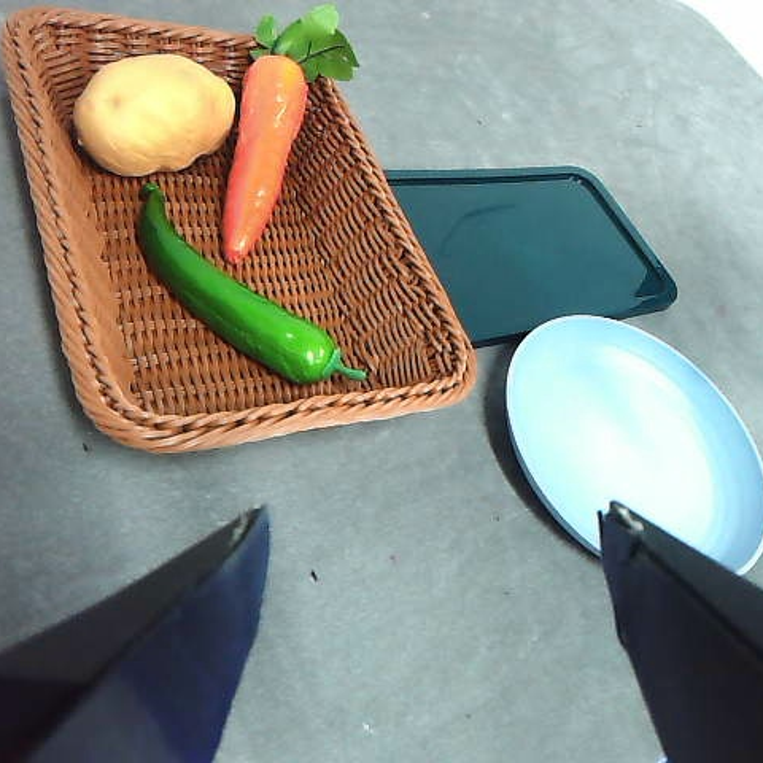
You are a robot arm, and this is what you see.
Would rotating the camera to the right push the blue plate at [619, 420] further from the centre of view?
no
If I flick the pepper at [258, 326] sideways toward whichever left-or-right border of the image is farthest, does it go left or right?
right
